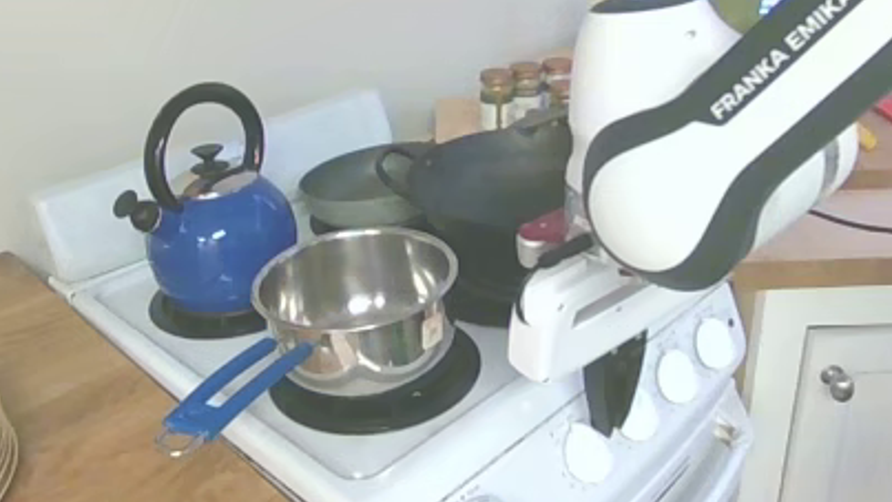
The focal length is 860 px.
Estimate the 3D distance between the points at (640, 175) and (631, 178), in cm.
0.5
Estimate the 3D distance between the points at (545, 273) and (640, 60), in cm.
15.2
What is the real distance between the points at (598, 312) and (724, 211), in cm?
20.2
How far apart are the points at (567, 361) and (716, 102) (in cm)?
25.3
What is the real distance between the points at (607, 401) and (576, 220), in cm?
16.5
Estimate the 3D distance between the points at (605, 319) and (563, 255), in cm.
6.7
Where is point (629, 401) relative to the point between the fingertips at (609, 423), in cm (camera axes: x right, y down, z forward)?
1.2, -2.2, -1.5
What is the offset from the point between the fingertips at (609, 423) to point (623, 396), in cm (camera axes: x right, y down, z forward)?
0.5, -2.7, -2.0
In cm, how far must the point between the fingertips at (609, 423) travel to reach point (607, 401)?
3.9
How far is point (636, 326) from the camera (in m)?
0.636
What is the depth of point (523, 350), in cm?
59.2
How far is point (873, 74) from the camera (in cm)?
36.1
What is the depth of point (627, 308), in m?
0.622
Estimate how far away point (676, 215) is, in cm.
42.9
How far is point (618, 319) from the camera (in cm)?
62.0
